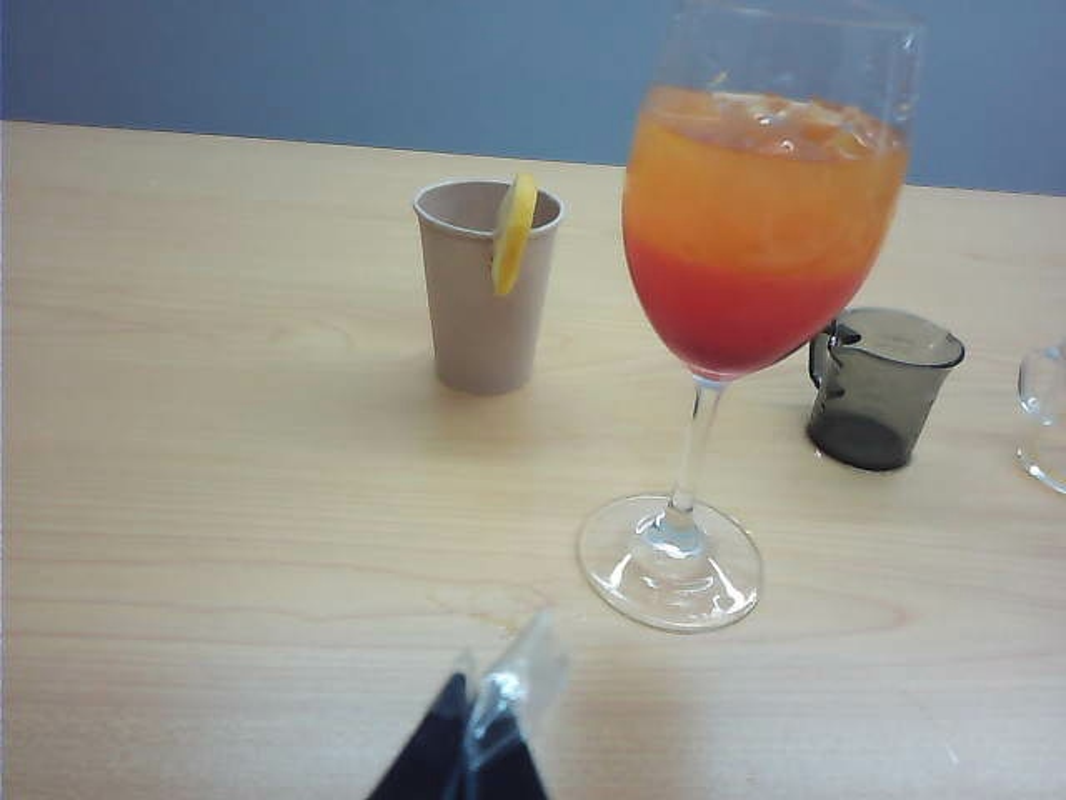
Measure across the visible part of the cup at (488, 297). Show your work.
True size ~ 11.1 cm
Endpoints: (488, 180), (488, 394)
Apparent size = 394 - 180 = 214 px
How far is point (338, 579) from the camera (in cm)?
28.2
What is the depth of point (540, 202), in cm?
38.5
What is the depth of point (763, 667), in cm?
26.4
